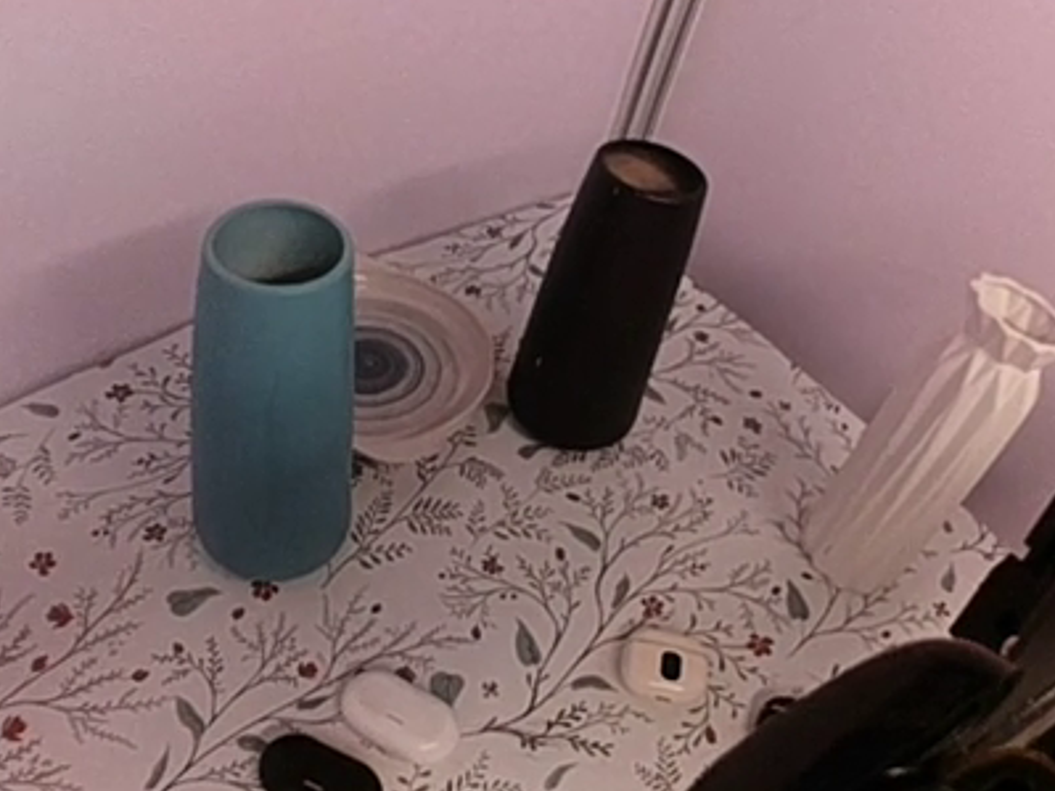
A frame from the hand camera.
Operator: Sharing only one half of the picture, left or right, which half would mostly leave out the teal vase at (273, 305)?
Robot: right
Operator: With a barrier placed midway between the teal vase at (273, 305) and the black vase at (620, 257), which side of it in the image, left or right, would the arm reach to grab the teal vase at (273, 305)?
Robot: left
Operator: If you removed whichever of the white ribbed vase at (937, 435) or the black vase at (620, 257) is further right in the image, which would remain?
Robot: the black vase
Operator: Sorting by position in the frame with the highest in the image listed first, which of the white ribbed vase at (937, 435) or the black vase at (620, 257) comes first?
Robot: the black vase
Operator: Someone ordered these by distance from the lens, farthest first: the white ribbed vase at (937, 435), then the teal vase at (273, 305). Is that correct or wrong?
Robot: correct
Operator: Suppose both were swapped for identical balls at the same spots. Which ball would appear larger, the teal vase at (273, 305) or the black vase at (620, 257)?
Robot: the teal vase
